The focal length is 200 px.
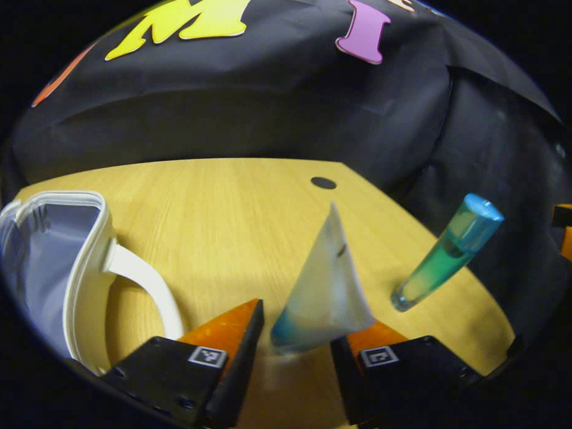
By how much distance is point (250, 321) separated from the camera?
104 mm

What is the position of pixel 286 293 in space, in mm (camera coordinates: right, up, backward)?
(0, -81, -165)

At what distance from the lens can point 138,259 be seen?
12.1 cm

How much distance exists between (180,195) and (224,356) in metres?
0.27

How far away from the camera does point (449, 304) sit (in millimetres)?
166

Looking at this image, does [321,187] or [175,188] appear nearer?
[175,188]

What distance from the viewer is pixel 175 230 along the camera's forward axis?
0.687 ft

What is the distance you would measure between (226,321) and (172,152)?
402 millimetres

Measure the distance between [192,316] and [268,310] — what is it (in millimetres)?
66

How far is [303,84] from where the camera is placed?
1.160 ft

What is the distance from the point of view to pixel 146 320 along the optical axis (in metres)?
0.11

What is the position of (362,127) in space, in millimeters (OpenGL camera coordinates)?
(213, 286, -484)

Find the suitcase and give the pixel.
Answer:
(52,266)

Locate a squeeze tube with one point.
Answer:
(324, 285)

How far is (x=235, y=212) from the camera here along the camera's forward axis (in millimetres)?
258

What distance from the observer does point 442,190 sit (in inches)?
20.81

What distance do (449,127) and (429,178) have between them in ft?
0.73

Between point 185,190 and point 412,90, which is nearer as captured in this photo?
point 185,190

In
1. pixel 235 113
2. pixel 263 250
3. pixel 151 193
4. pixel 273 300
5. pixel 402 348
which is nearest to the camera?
pixel 402 348
